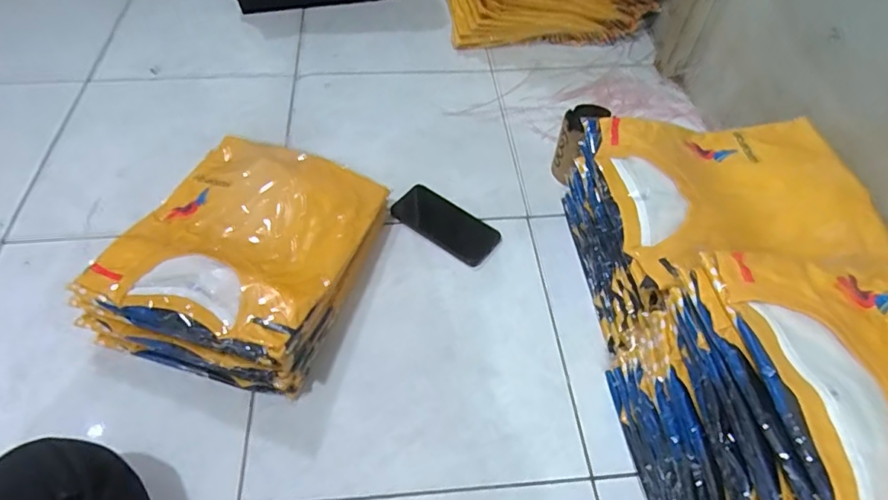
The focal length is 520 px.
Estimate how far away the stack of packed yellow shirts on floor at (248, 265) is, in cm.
71.5
